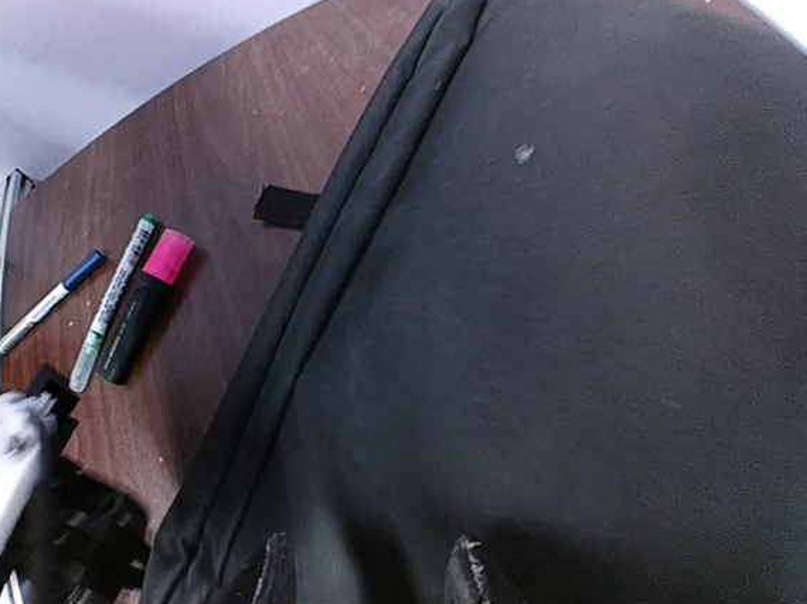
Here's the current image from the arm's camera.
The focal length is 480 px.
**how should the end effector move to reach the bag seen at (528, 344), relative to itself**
Right 40 mm, then up 31 mm, then forward 38 mm.

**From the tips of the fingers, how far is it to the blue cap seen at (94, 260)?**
321 mm.

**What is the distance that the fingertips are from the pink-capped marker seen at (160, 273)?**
243 mm.

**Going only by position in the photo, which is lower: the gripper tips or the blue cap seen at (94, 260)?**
The gripper tips.

